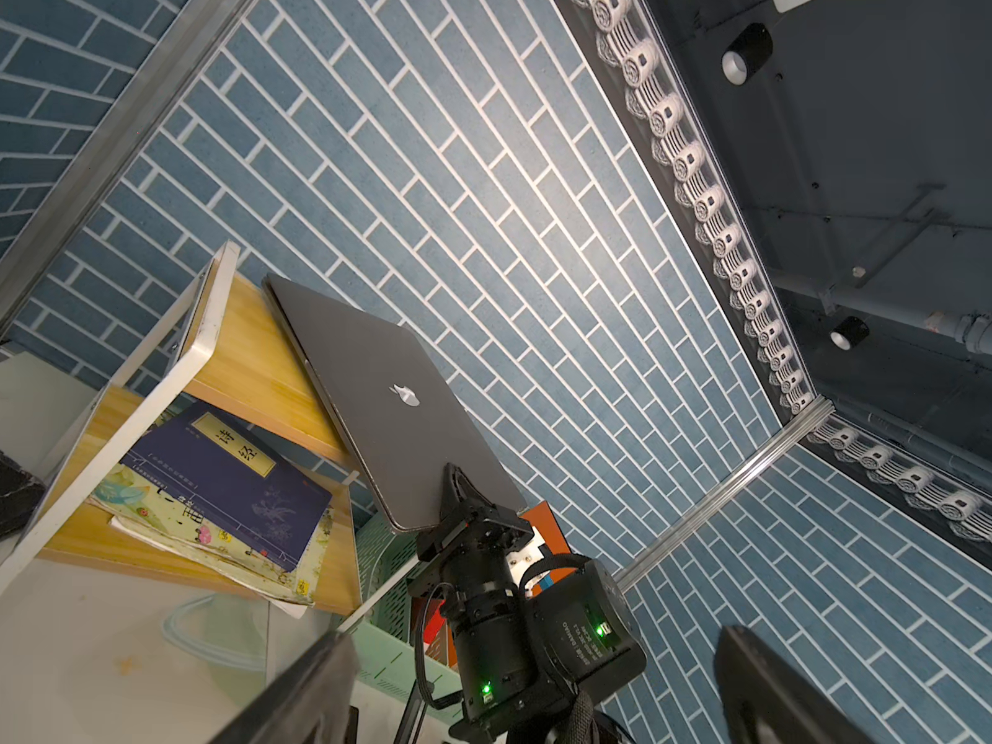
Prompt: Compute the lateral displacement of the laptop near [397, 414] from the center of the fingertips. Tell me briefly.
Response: Around 12.9 cm to the left.

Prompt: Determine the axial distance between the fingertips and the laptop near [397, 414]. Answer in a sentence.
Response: That'd be 28.0 cm.

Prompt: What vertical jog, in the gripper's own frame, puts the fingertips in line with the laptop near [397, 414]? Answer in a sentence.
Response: It's 10.2 cm down in the gripper's frame.

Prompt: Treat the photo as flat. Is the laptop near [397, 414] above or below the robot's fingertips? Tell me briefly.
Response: In the photo, the laptop near [397, 414] is above the robot's fingertips.

